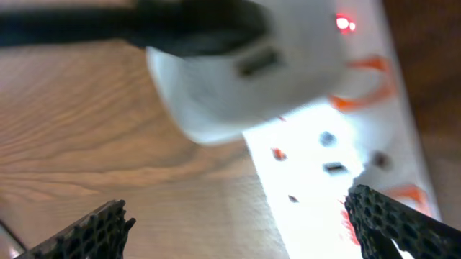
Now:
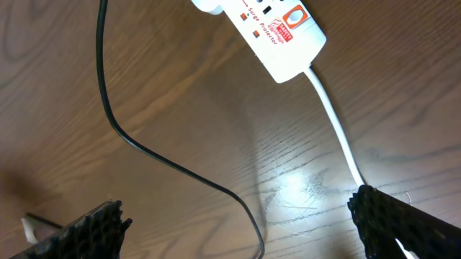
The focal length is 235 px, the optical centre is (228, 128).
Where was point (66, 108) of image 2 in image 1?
[13, 119]
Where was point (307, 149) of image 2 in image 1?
out of view
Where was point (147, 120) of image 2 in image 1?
[103, 187]
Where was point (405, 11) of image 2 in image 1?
out of view
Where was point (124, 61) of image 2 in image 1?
[82, 99]
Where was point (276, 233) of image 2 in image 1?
out of view
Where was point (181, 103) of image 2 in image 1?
[149, 193]
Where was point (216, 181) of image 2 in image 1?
out of view
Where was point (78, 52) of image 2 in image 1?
[27, 56]
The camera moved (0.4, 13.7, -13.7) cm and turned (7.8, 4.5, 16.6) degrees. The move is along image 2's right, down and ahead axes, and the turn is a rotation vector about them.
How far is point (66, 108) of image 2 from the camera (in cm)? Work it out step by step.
Same point in image 1: (13, 119)
Lens distortion: small
Corrected for the turn = (13, 119) rotated by (-7.8, -4.5, -16.6) degrees = (-17, 223)
Parallax in y = 223 - 108 = 115 px
Pixels from centre = 223 - 128 = 95 px
Depth = (focal length * move down - pixels from centre * move ahead) / parallax = (235 * 13.7 - 95 * (-13.7)) / 115 = (3219.5 - (-1301.5)) / 115 = 4521 / 115 = 39.3 cm
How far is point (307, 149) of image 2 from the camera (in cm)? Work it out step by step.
Same point in image 1: out of view, so can't triangulate
Depth ≈ 28.9 cm
